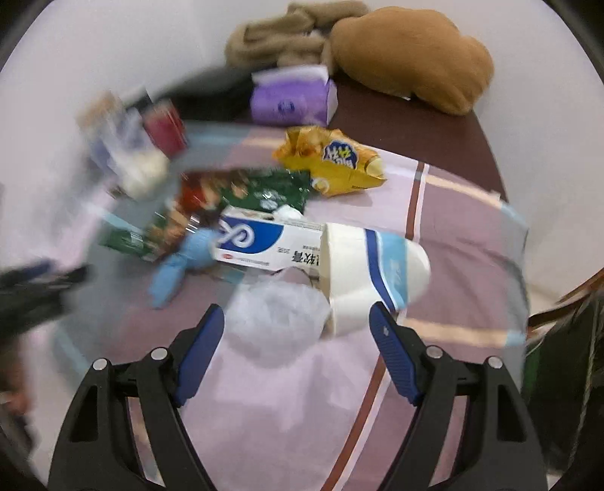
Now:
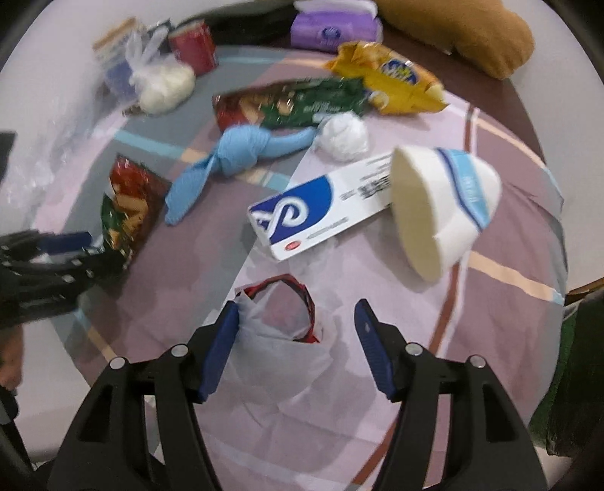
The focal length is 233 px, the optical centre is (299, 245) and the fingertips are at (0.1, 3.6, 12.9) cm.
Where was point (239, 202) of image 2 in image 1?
[208, 292]
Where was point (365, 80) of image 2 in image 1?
[306, 170]
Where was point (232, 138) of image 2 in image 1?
[195, 243]
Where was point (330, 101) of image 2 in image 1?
[277, 190]
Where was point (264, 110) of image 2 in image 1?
[223, 191]
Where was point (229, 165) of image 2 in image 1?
[196, 264]
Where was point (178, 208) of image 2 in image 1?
[161, 295]
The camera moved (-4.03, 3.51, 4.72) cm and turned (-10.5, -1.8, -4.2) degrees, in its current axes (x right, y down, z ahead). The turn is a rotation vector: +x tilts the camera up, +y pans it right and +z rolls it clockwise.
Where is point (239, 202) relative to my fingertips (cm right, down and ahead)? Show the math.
Match in image 1: (208, 292)
Lens distortion: too large to triangulate
Depth by eye ≈ 18.0 cm
Right of the camera ≈ -4.7 cm
Down from the camera ≈ -3.5 cm
Offset = (right, down, depth) − fingertips = (-4.7, -3.5, 18.0) − (0.1, 3.6, 12.9) = (-4.8, -7.1, 5.1) cm
Between the fingers? no
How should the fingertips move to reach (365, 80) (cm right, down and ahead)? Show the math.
Match in image 1: (306, 170)
Lens distortion: too large to triangulate
Depth by eye ≈ 17.4 cm
Right of the camera ≈ 6.3 cm
Down from the camera ≈ -15.7 cm
Offset = (right, down, depth) − fingertips = (6.3, -15.7, 17.4) − (0.1, 3.6, 12.9) = (6.2, -19.3, 4.5) cm
Between the fingers? no
